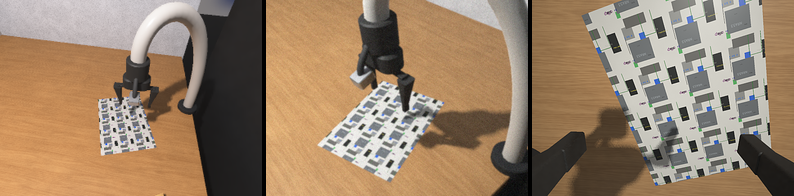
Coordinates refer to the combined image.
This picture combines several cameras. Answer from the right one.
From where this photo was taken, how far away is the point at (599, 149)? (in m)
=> About 0.243 m.
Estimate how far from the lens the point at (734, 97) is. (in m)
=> About 0.207 m.
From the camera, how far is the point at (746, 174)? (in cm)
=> About 25.5 cm.
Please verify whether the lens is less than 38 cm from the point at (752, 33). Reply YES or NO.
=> YES.
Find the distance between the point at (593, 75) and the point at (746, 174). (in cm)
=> About 30.4 cm.
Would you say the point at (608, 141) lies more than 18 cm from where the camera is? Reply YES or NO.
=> YES.
